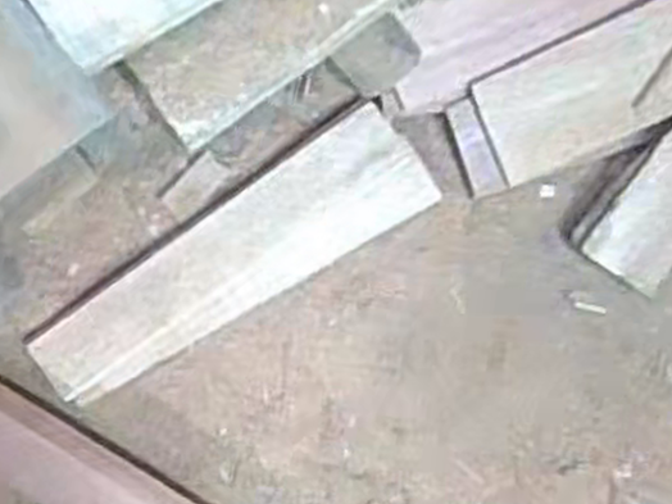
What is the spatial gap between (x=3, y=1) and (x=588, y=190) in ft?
2.184

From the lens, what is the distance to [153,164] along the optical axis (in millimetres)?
1110

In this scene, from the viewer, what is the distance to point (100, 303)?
1.103m

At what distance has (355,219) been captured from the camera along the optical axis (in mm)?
1103

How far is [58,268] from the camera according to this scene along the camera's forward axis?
1.110 m

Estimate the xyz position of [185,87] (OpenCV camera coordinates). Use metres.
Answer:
(-0.109, -0.115, 0.749)

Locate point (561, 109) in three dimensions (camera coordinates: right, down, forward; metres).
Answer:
(0.233, -0.145, 1.116)

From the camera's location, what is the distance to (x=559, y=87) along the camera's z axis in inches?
43.81

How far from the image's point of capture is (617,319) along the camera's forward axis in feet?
3.632

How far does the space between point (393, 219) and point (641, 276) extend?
270 mm

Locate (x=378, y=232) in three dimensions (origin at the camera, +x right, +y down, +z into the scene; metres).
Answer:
(0.043, -0.018, 1.113)

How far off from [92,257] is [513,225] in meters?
0.456

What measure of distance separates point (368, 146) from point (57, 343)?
0.393 meters

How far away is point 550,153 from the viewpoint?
1120mm

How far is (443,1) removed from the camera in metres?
1.112

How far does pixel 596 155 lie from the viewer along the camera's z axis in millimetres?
1117

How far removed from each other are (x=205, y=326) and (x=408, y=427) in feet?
0.816

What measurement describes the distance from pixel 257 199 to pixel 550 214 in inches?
12.40
